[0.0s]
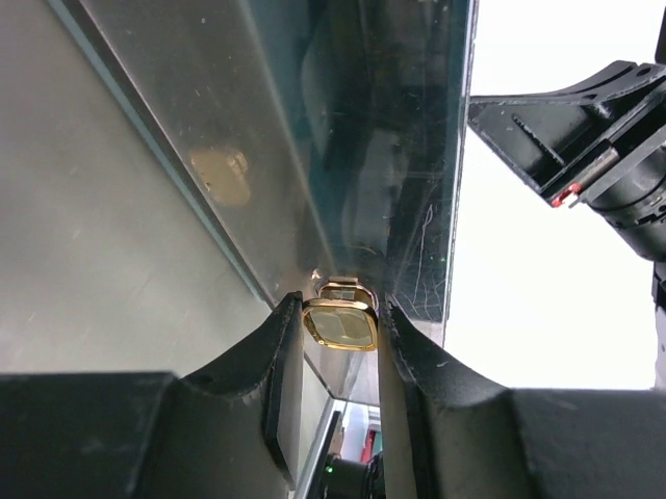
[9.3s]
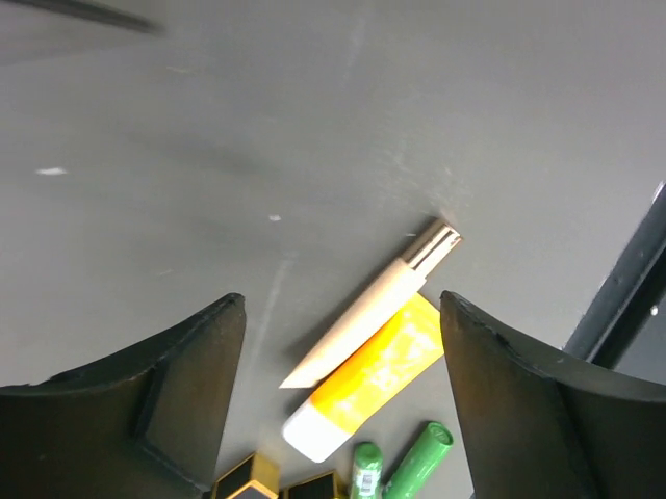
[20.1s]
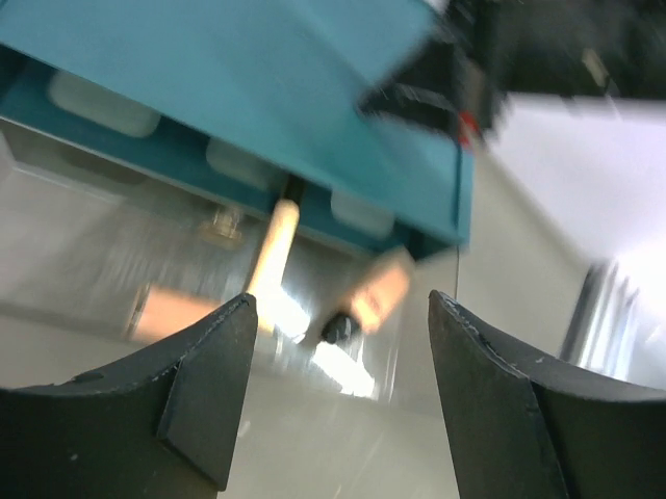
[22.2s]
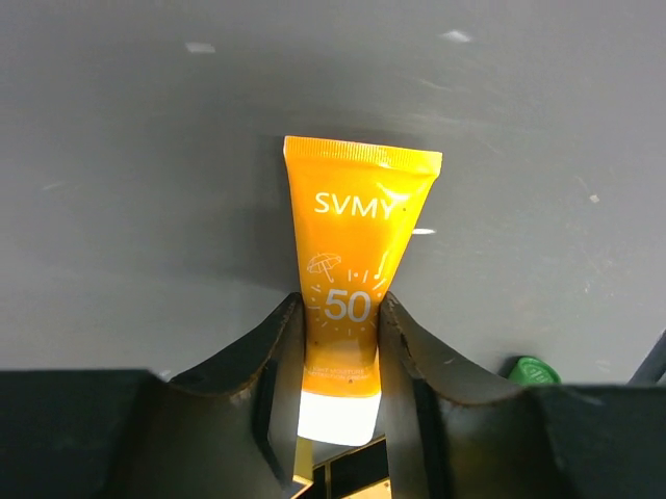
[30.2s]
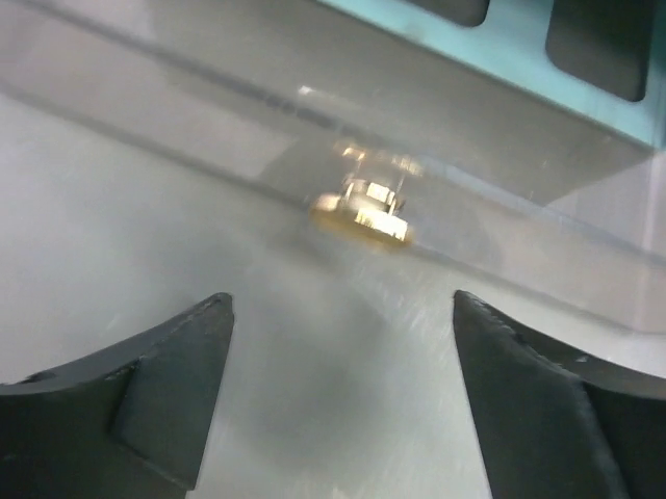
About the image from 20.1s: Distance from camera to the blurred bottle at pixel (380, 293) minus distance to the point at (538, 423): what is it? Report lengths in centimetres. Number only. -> 24.6
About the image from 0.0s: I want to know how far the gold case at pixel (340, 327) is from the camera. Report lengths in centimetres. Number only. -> 14.0
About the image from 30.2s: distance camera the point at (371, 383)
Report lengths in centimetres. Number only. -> 17.8
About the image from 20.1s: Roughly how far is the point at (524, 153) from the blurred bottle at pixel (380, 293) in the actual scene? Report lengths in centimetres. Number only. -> 45.8
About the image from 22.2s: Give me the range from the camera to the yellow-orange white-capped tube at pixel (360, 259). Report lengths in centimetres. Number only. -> 12.1
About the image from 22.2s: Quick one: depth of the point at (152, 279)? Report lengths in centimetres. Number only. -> 14.9
